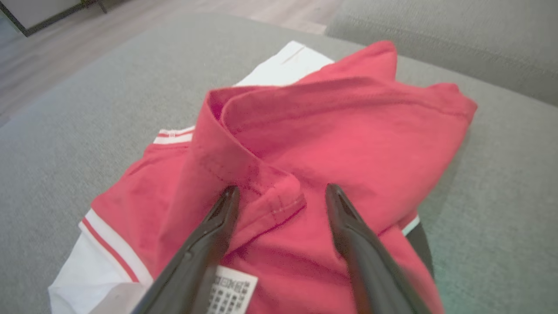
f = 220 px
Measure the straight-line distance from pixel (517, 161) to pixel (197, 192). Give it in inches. Around 8.6 inches.
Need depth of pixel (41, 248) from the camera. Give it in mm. Estimated at 159 millimetres.
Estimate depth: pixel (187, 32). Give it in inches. Approximately 12.9 inches.
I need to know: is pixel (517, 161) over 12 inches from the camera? no
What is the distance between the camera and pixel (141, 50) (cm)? About 30.9 centimetres.
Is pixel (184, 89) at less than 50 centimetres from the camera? yes
